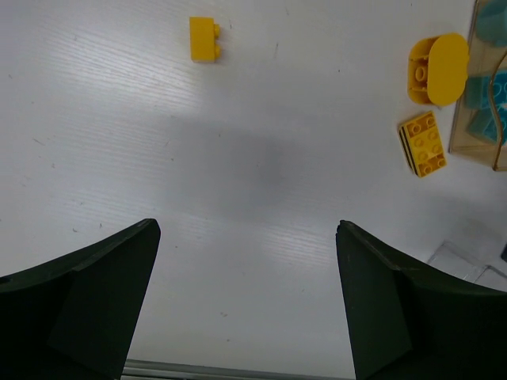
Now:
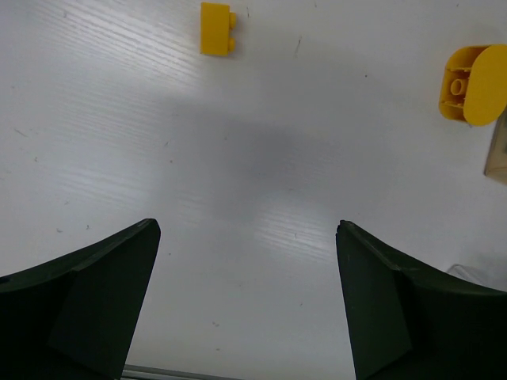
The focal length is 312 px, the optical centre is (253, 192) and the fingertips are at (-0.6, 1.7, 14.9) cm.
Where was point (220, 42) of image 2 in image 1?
[207, 50]
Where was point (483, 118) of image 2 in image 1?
[446, 99]
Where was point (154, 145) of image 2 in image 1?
[155, 145]
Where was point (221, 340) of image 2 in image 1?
[229, 330]
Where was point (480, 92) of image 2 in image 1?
[439, 76]
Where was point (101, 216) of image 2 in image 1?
[112, 215]
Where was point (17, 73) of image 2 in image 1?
[34, 90]
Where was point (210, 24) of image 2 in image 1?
[198, 35]
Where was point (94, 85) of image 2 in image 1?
[102, 95]
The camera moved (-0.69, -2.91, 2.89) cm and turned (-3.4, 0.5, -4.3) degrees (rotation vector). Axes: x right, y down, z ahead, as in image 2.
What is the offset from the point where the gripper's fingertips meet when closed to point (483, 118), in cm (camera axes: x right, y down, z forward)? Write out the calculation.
Match in image 1: (446, 99)
Lens distortion: small
Without the rotation = (446, 99) rotated by (3.4, -0.5, 4.3) degrees = (453, 94)
Disparity in x = 453 - 483 = -30 px
Pixels from centre = 453 - 253 = 200 px
Depth = (focal length · move right - pixels from centre · move ahead) / disparity = (312 · (-0.69) - 200 · 2.89) / (-30) = (-215.28 - 578) / (-30) = -793.28 / (-30) = 26.4 cm
Right of the camera ≈ 19.7 cm
Down from the camera ≈ -6.4 cm
Offset = (right, down, depth) - fingertips = (19.7, -6.4, 26.4) - (-0.6, 1.7, 14.9) = (20.3, -8.1, 11.5) cm
Between the fingers? no
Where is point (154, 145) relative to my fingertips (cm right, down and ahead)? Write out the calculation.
Match in image 1: (155, 145)
Lens distortion: small
Without the rotation = (155, 145) rotated by (3.4, -0.5, 4.3) degrees = (155, 118)
Disparity in y = 118 - 145 = -27 px
Pixels from centre = 118 - 192 = -74 px
Depth = (focal length · move down - pixels from centre · move ahead) / disparity = (312 · (-2.91) - (-74) · 2.89) / (-27) = (-907.92 - (-213.86)) / (-27) = -694.06 / (-27) = 25.7 cm
Right of the camera = (x - centre x) · depth / focal length = (154 - 253) · 25.7 / 312 = -8.2 cm
Down from the camera = (y - centre y) · depth / focal length = (145 - 192) · 25.7 / 312 = -3.9 cm
Offset = (right, down, depth) - fingertips = (-8.2, -3.9, 25.7) - (-0.6, 1.7, 14.9) = (-7.6, -5.6, 10.8) cm
Between the fingers? no
